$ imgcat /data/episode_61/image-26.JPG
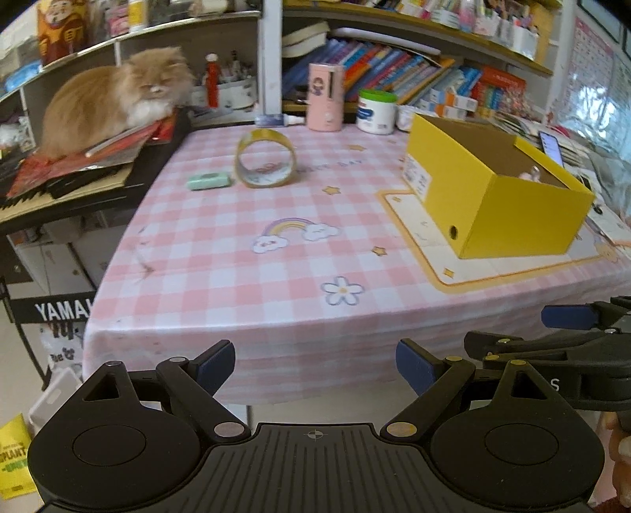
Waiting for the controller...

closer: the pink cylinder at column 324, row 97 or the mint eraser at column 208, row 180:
The mint eraser.
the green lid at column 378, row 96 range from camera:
23.1 inches.
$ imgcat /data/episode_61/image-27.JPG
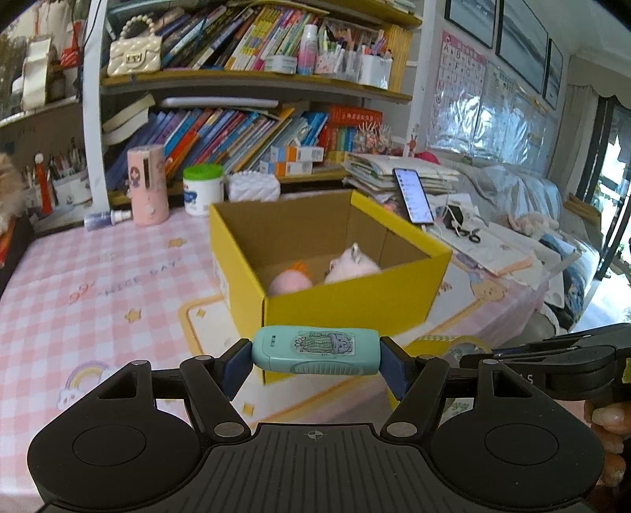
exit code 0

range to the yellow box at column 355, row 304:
11.3 inches.
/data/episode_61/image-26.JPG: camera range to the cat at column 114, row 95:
17.3 inches.
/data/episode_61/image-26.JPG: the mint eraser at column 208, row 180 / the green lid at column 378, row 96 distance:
17.4 inches.
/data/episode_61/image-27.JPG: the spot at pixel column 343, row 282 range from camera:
10.2 inches.
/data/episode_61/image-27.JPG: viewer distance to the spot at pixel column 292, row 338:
5.4 inches.
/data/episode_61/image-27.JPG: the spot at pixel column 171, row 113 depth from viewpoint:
23.7 inches.
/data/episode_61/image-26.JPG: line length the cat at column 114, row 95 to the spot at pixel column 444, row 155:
25.8 inches.
